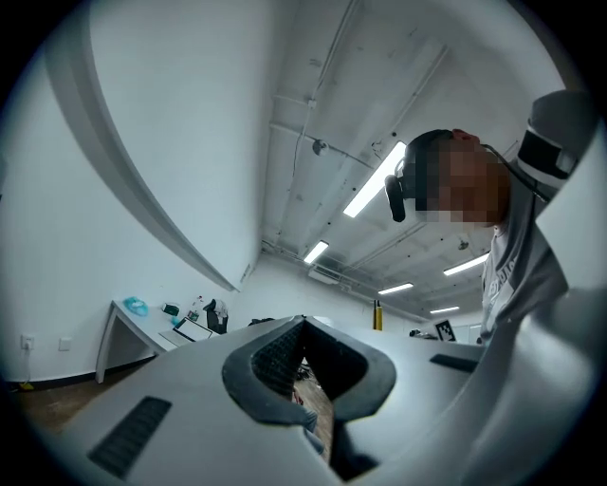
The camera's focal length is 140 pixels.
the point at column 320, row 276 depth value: 4485 mm
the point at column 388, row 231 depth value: 2765 mm
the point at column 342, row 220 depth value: 2924 mm
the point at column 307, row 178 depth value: 2258 mm
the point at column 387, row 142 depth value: 1458 mm
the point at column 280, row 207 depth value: 2735 mm
